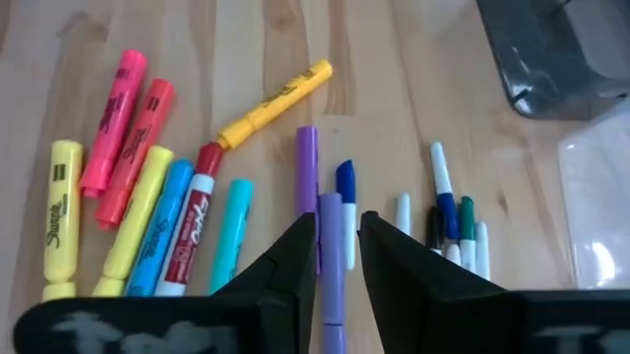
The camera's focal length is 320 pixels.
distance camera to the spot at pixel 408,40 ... 335 millimetres.
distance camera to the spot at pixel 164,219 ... 220 millimetres.
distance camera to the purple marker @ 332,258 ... 233 millimetres.
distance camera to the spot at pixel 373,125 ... 293 millimetres.
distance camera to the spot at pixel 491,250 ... 276 millimetres.
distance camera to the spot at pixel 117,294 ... 206 millimetres.
